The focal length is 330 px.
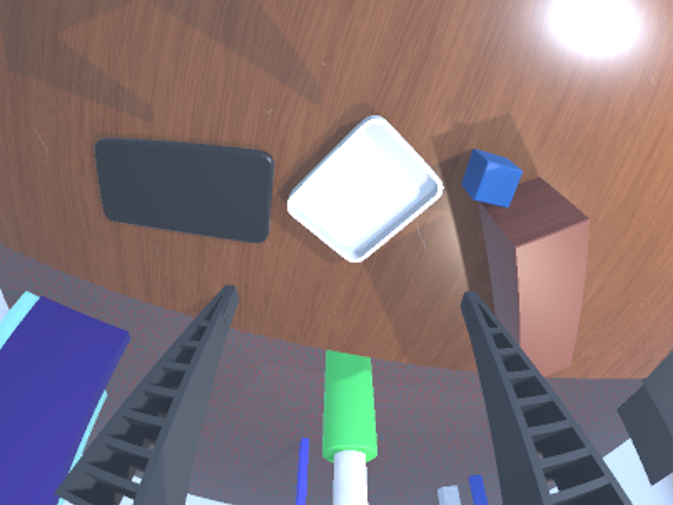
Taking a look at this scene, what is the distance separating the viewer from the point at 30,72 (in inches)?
7.00

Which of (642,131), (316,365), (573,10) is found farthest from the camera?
(316,365)

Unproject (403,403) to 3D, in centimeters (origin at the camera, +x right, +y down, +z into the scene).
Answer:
(33.9, 78.5, 158.8)

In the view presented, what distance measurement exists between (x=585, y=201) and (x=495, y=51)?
0.528 ft

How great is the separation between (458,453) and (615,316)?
2.297 m

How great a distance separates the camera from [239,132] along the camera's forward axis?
221mm

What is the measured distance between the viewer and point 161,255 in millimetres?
282

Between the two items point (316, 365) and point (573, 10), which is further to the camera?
point (316, 365)

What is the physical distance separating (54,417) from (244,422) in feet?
3.626

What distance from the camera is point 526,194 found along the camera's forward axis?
221 mm

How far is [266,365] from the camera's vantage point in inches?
55.58

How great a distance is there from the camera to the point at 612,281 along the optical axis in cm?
29.4

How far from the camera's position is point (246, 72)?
197 mm

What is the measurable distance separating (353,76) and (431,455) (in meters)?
2.523

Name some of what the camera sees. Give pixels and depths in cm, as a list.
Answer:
- phone [187, 188]: 23.6 cm
- tray [364, 189]: 24.1 cm
- block [491, 178]: 20.4 cm

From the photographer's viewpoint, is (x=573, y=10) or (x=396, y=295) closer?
(x=573, y=10)

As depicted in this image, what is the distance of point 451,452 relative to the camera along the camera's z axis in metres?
2.029

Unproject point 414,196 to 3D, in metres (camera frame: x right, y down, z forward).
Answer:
(0.059, -0.042, 0.243)
